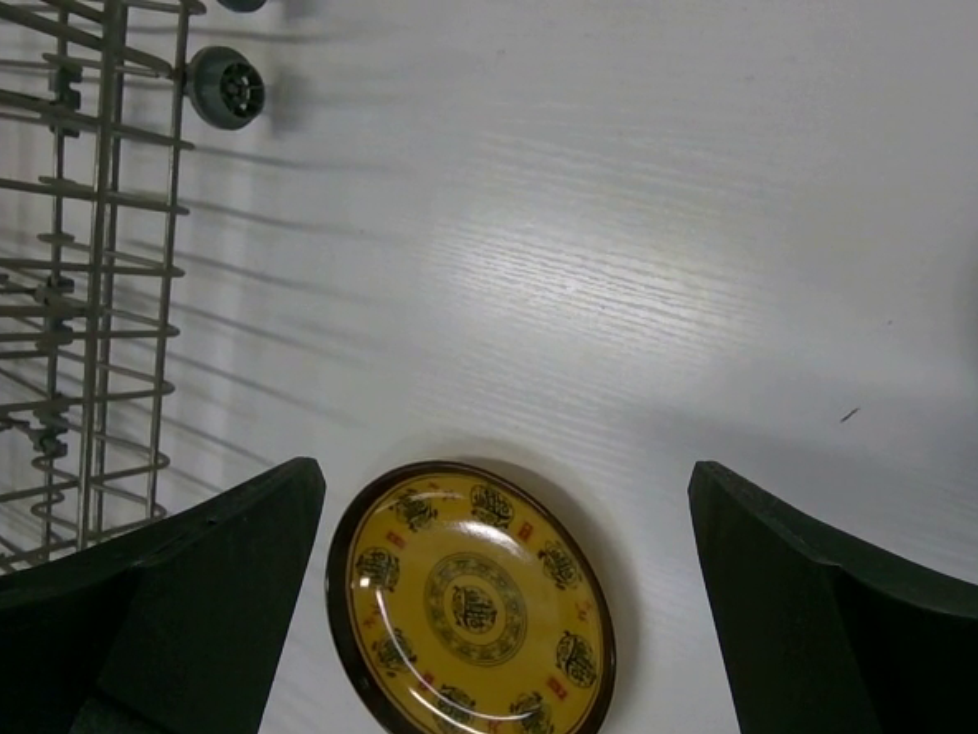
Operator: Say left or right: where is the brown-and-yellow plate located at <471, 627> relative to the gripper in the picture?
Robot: left
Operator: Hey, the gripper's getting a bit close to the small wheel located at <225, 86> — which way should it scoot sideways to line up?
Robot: left
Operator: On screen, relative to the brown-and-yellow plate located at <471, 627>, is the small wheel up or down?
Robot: up
